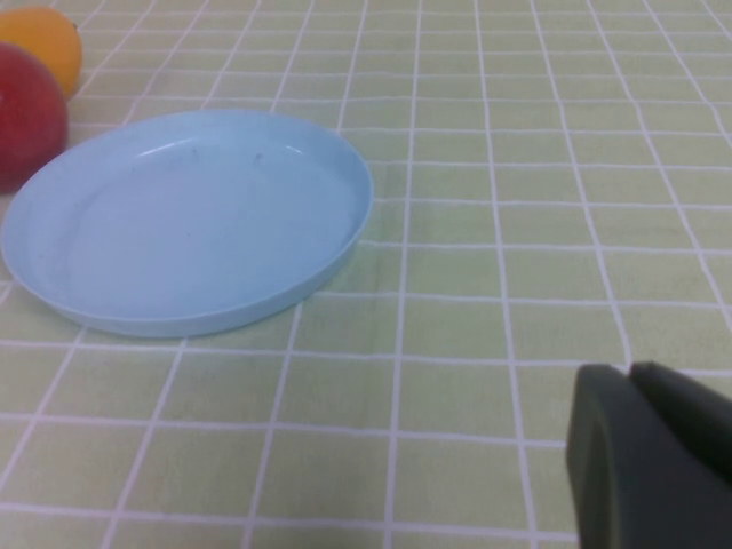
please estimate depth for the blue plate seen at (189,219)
15.7 in
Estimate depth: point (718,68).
21.5 in
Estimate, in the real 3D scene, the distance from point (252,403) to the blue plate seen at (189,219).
5.7 in
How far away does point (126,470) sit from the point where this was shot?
10.8 in
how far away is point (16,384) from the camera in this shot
12.2 in
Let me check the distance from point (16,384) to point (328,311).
5.6 in
